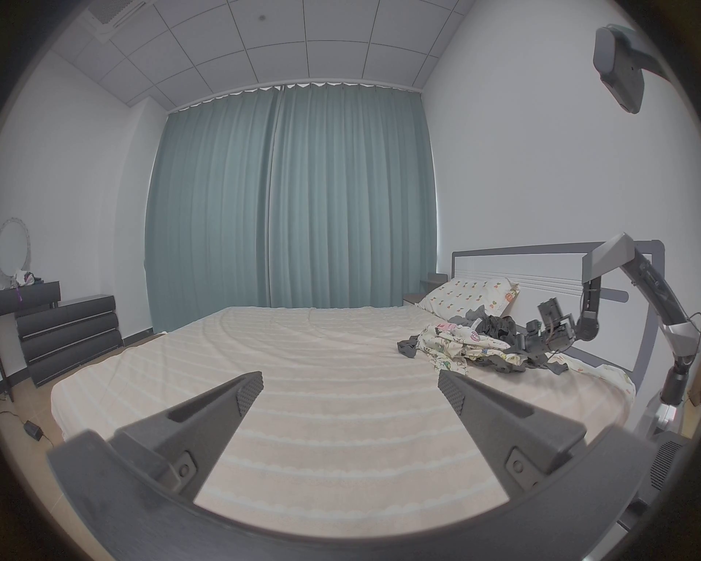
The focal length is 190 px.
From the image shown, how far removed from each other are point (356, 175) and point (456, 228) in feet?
3.466

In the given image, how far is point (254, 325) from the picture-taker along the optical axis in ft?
3.459

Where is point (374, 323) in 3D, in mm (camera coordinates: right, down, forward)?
(150, 257, 1110)

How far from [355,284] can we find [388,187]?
1021 mm

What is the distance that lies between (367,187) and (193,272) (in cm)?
199.4

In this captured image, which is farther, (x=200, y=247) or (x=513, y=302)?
(x=200, y=247)

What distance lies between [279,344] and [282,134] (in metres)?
2.002

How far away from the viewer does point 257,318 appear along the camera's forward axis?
1185mm

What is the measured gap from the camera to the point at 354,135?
1.671 meters

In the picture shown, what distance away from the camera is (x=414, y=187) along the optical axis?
70.10 inches

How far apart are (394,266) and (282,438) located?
1722mm

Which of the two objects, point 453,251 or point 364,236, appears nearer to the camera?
point 453,251

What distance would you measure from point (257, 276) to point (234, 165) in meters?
1.196

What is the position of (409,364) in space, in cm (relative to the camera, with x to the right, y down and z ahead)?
(21.7, 30.2, 62.3)

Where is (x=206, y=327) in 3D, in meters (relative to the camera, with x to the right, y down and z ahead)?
(-0.849, 0.285, 0.942)

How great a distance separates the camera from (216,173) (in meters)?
1.568

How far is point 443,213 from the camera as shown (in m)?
1.660

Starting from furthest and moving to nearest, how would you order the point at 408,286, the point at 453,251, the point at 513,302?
the point at 408,286 > the point at 453,251 > the point at 513,302

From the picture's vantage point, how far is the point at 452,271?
153.9cm

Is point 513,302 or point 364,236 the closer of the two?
point 513,302

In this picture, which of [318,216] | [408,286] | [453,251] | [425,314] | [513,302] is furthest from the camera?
[408,286]

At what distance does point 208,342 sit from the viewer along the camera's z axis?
0.740 meters

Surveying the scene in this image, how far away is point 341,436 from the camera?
33.1cm
